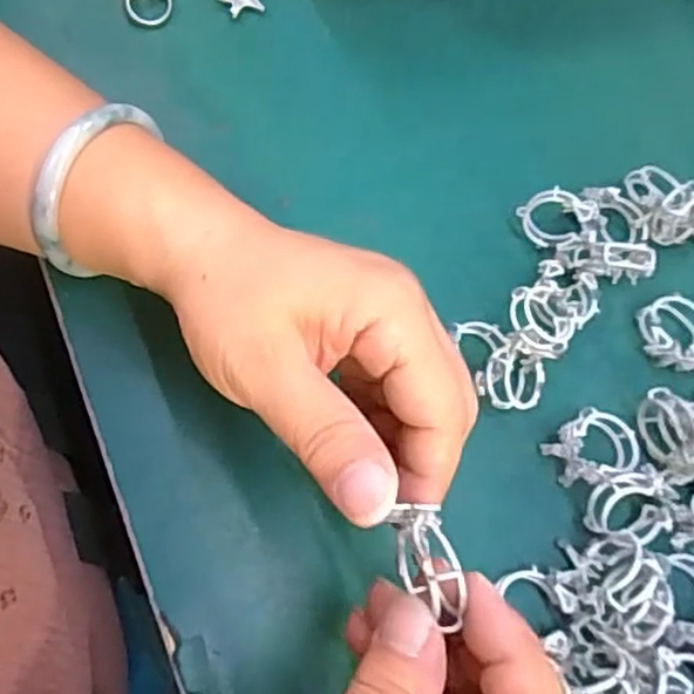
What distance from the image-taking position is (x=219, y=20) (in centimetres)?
34.0

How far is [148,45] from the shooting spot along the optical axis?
1.076 ft

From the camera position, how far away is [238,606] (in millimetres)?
275

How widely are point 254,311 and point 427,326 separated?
0.165ft

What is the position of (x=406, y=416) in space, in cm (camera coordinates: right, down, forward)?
(1.5, 1.9, 22.7)

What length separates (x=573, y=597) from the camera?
292mm

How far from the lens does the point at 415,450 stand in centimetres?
22.9

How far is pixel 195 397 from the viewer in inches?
11.33

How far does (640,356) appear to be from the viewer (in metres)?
0.339

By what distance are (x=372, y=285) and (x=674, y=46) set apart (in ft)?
0.883

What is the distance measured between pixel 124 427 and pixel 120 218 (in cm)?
8.9

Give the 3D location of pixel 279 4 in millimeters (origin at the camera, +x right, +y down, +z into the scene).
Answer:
(-34, -174, 352)

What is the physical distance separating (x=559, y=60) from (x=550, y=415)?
0.180 metres

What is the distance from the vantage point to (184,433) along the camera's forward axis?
28.5cm

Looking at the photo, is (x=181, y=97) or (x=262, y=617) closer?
(x=262, y=617)

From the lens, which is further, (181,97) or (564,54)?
(564,54)

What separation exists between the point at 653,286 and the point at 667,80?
11.8cm

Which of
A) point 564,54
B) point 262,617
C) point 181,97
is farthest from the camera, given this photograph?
point 564,54

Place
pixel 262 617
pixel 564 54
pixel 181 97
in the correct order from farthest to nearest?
pixel 564 54 > pixel 181 97 > pixel 262 617

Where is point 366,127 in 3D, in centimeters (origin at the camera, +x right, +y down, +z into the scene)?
(0.8, -10.5, 34.4)

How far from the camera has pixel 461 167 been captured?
35.0 cm

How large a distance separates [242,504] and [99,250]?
0.365ft

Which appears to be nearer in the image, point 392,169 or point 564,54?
point 392,169
